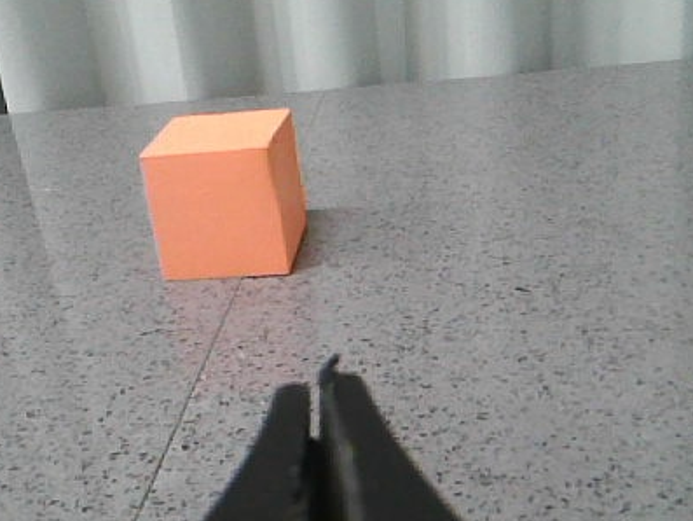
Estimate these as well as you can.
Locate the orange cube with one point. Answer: 220,194
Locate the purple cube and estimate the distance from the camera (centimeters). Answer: No purple cube in view, so I can't say.
